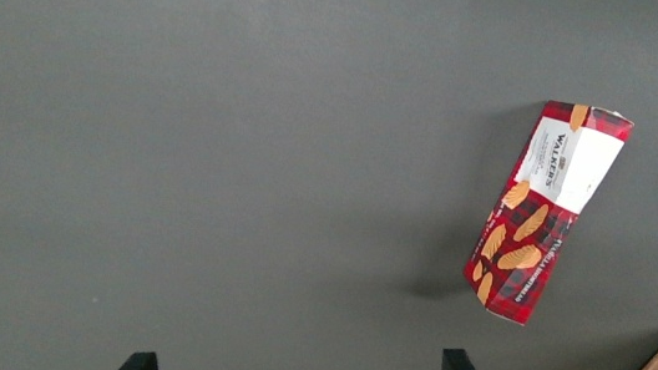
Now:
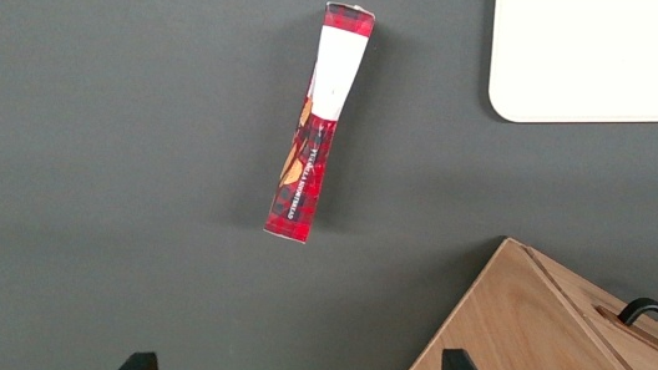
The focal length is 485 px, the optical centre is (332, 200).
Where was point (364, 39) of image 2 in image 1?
[621, 143]
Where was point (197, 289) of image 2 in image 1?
[364, 352]
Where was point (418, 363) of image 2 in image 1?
out of view
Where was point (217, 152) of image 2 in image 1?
[412, 222]
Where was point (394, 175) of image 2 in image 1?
[580, 259]
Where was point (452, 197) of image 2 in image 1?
[633, 285]
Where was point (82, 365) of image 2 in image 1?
out of view
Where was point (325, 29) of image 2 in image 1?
[586, 130]
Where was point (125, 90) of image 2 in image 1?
[334, 155]
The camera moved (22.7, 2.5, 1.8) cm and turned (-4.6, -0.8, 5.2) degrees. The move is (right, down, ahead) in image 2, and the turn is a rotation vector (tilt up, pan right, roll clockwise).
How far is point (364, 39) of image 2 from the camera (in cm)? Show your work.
In image 1: (621, 143)
Lens distortion: small
With the camera's turn undone = (621, 143) rotated by (4.6, 0.8, -5.2) degrees = (626, 75)
Shift in x = 626 - 364 = 262 px
Pixels from centre = 626 - 332 = 294 px
Depth = (focal length × move right - pixels from centre × move ahead) / shift = (485 × 22.7 - 294 × 1.8) / 262 = (11009.5 - 529.2) / 262 = 10480.3 / 262 = 40.0 cm
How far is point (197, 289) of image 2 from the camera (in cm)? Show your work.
In image 1: (364, 352)
Lens distortion: small
With the camera's turn undone = (364, 352) rotated by (4.6, 0.8, -5.2) degrees = (382, 307)
Shift in x = 382 - 197 = 185 px
Pixels from centre = 382 - 332 = 50 px
Depth = (focal length × move right - pixels from centre × move ahead) / shift = (485 × 22.7 - 50 × 1.8) / 185 = (11009.5 - 90) / 185 = 10919.5 / 185 = 59.0 cm
